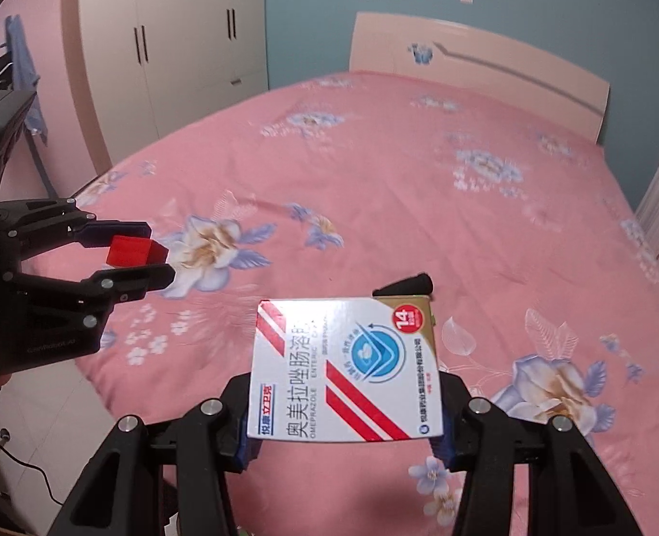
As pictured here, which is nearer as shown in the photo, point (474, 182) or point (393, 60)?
point (474, 182)

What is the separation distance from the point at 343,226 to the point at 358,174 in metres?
0.21

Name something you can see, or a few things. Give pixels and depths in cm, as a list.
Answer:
- white medicine box (346, 372): 7.8 cm

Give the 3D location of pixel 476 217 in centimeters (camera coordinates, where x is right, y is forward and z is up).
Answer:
(30.0, 54.5, 10.6)

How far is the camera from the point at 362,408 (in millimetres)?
73

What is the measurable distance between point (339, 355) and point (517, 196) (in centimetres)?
74.2

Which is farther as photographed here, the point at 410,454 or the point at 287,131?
the point at 287,131

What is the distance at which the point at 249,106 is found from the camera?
108.6 centimetres

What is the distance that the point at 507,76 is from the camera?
1.27 meters

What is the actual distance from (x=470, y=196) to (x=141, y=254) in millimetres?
643

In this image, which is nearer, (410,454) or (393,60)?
(410,454)

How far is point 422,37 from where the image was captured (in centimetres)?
139.3

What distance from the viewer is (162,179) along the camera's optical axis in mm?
667

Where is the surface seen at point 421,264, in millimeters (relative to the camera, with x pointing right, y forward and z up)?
(146, 453, 6)

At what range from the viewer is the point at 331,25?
5.412 ft

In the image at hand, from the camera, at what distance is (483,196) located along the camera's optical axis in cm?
60.5

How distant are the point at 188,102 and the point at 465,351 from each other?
227.7cm

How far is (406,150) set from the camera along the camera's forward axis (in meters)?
0.76
